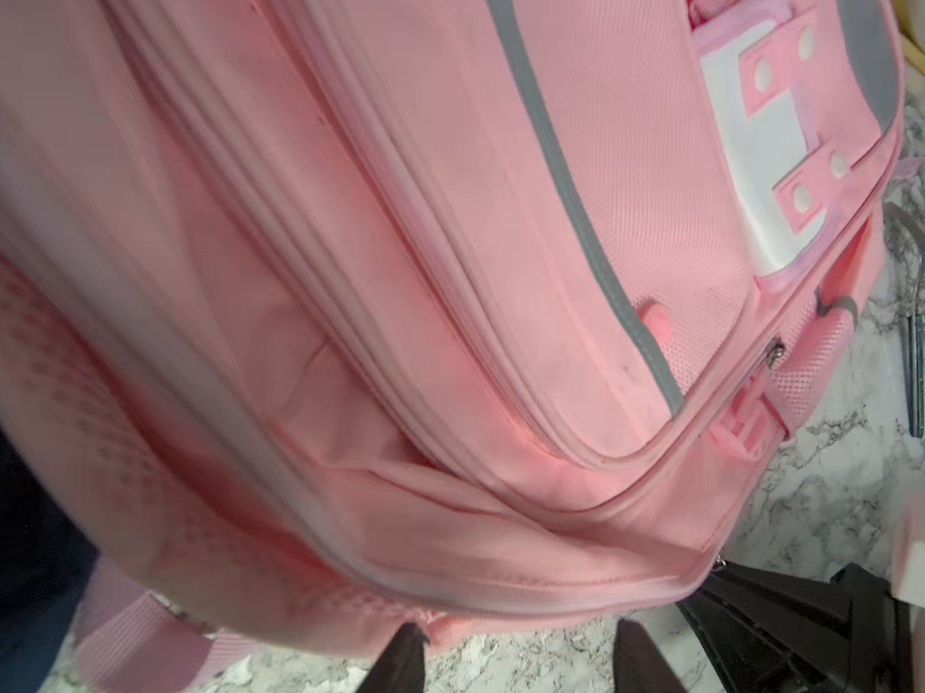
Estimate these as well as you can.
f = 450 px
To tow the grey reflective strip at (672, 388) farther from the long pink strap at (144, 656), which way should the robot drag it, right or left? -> right
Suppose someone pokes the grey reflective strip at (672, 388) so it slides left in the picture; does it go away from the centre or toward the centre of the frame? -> toward the centre
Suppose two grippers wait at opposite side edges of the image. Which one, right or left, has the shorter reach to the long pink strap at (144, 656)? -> left
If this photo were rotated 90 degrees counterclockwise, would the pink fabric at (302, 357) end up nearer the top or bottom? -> bottom
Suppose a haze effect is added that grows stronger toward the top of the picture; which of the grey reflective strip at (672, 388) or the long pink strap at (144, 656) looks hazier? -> the grey reflective strip
